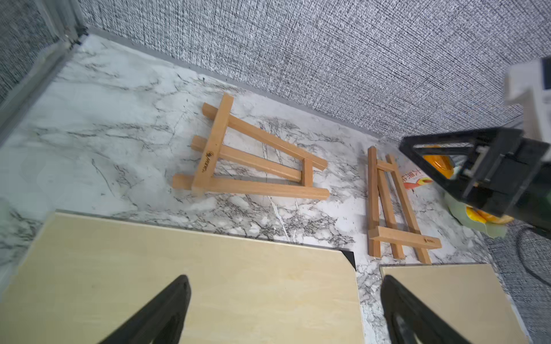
What is the projected distance from the fingertips to the easel at column 201, row 183 along the approach direction, in cm? Just the number.
18
what's the side-to-side gap from the fingers to the easel at column 201, row 183
I need it in cm. Just the number. Count left as positive.
+11
